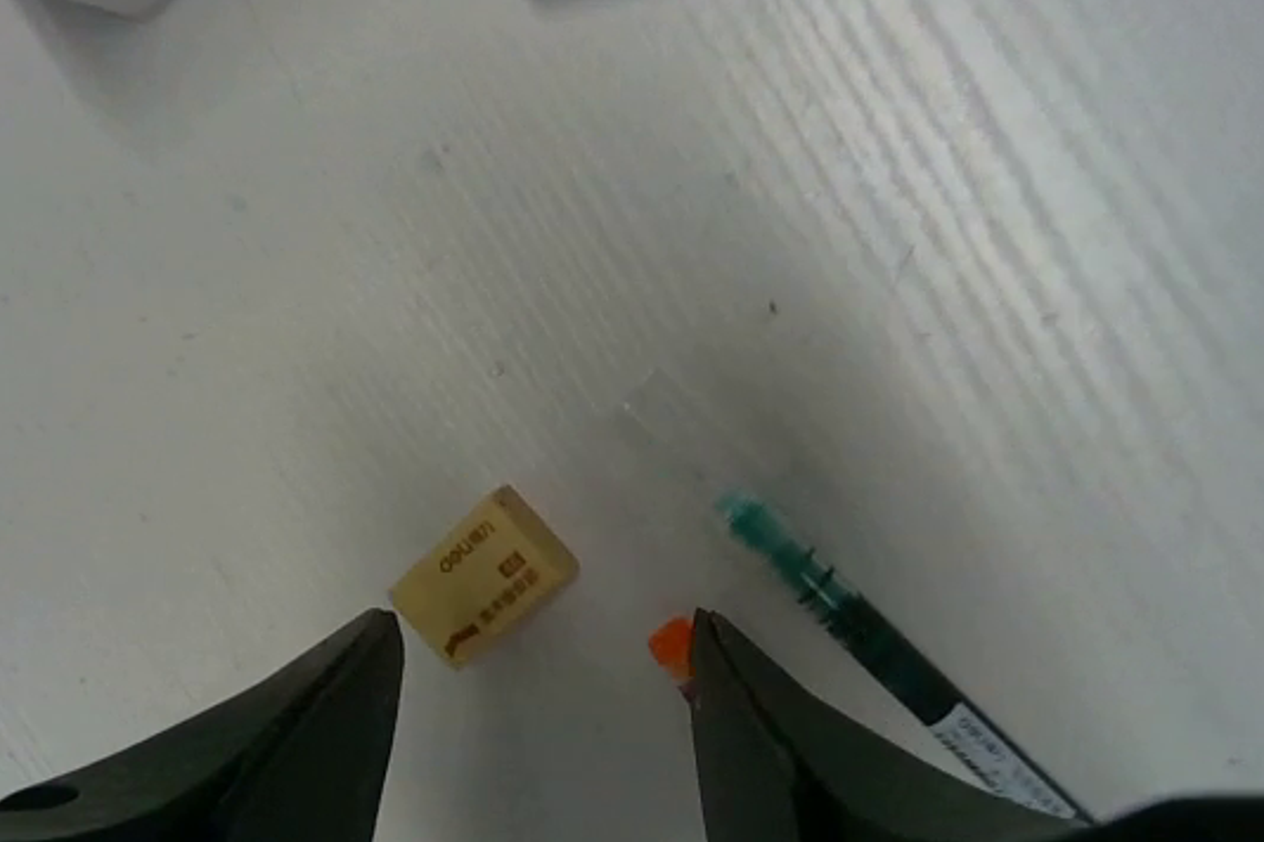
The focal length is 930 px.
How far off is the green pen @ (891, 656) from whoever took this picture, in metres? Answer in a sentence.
Relative to the camera, the green pen @ (891, 656) sits at a depth of 0.173 metres.
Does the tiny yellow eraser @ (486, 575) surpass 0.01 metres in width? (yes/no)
Yes
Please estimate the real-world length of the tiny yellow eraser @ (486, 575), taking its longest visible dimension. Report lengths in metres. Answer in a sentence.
The longest side of the tiny yellow eraser @ (486, 575) is approximately 0.035 metres.
